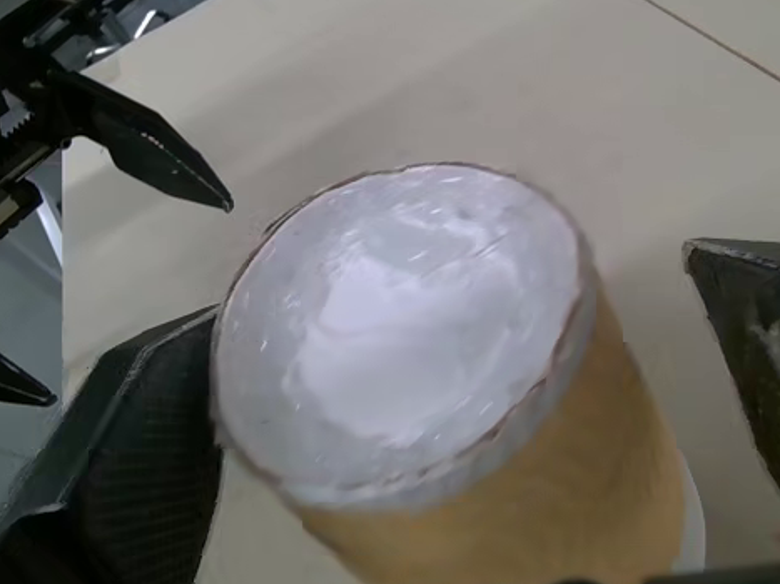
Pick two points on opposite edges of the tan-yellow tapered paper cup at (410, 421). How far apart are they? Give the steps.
True size: about 4.6 cm
Edges: (271, 483), (619, 329)
Apparent size = sqrt((619 - 271)^2 + (483 - 329)^2) = 381 px
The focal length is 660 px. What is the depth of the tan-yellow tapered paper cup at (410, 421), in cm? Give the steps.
Depth = focal length * true size / apparent size = 660 * 4.6 / 381 = 8.0 cm
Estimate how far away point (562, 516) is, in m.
0.080
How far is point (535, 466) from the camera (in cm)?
7.5
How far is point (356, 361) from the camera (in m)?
0.083
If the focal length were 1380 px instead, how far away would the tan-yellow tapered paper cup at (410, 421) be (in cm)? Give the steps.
Depth = focal length * true size / apparent size = 1380 * 4.6 / 381 = 16.7 cm
